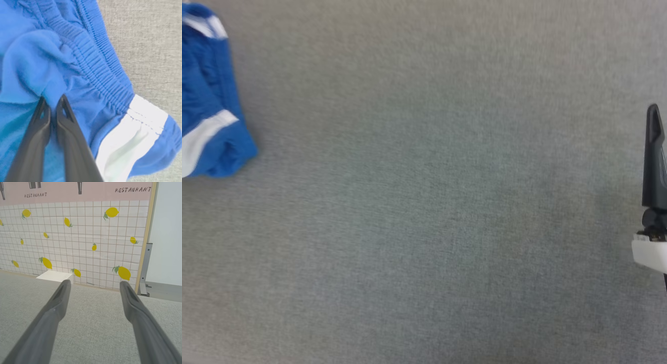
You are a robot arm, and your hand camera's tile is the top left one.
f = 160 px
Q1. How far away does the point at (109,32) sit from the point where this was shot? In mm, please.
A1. 135 mm

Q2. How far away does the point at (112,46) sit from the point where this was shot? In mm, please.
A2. 137 mm

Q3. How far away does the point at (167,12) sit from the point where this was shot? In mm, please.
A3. 138 mm

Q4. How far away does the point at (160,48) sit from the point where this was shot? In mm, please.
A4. 142 mm

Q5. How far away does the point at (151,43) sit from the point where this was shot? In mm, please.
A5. 141 mm

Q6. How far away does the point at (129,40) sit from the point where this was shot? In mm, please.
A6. 138 mm

